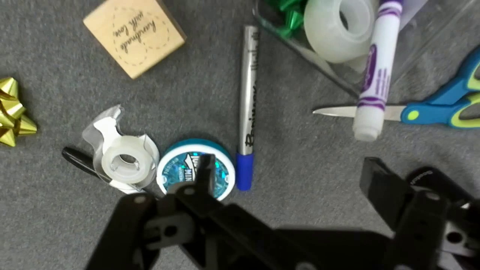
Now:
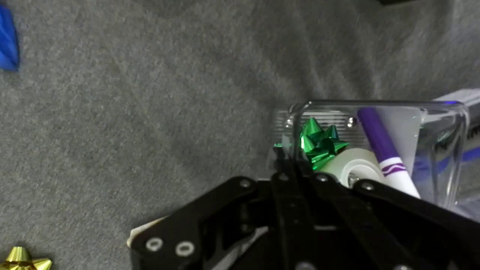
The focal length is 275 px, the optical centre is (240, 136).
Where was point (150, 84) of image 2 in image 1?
out of view
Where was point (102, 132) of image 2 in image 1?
out of view
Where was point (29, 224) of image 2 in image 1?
out of view
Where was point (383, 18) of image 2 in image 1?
out of view
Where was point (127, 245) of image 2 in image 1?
[96, 43]
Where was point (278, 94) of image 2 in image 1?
out of view
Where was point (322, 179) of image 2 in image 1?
on the gripper
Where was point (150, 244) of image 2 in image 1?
on the gripper
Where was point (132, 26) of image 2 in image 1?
out of view
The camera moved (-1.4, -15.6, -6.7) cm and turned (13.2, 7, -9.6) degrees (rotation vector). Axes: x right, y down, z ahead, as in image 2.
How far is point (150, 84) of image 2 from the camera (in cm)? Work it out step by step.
Same point in image 1: out of view, so can't triangulate
Depth ≈ 24.4 cm
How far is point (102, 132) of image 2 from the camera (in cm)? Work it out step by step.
Same point in image 1: out of view, so can't triangulate
Depth ≈ 25.2 cm
